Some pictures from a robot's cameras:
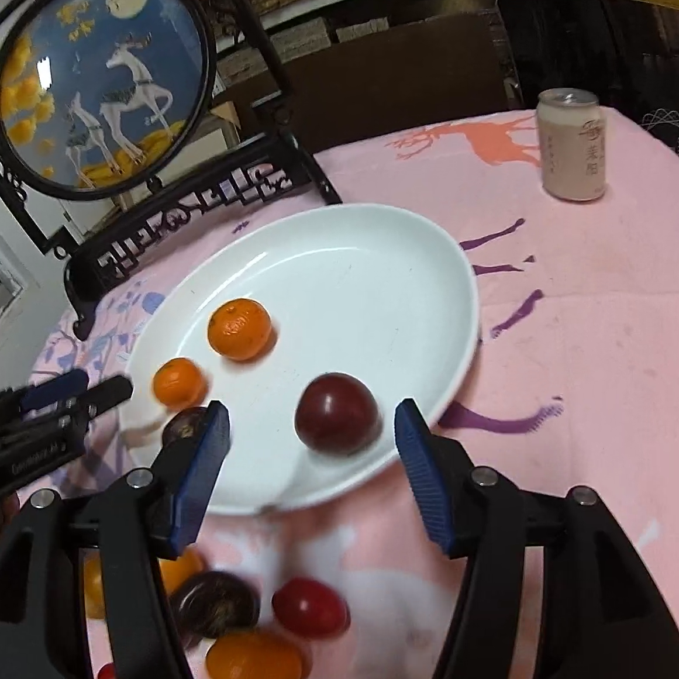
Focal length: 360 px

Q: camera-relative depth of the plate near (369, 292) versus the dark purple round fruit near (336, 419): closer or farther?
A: farther
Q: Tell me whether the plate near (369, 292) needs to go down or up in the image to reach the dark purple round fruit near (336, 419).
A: down
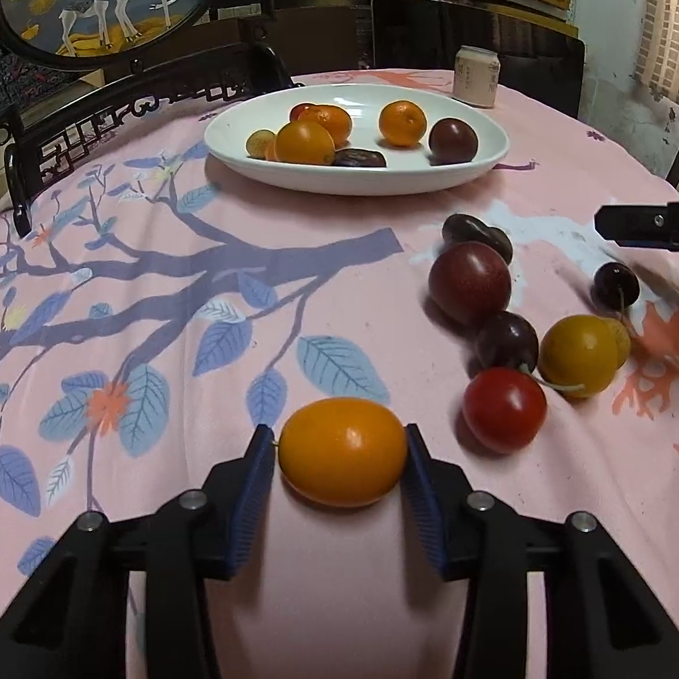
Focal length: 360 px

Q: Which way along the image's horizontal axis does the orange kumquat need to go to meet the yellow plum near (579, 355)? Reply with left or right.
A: right
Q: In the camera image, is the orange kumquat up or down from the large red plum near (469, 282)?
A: down
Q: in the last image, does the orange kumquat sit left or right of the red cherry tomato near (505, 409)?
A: left
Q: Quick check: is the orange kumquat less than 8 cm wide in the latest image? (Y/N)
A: Y
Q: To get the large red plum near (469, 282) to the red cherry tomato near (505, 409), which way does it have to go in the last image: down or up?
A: down
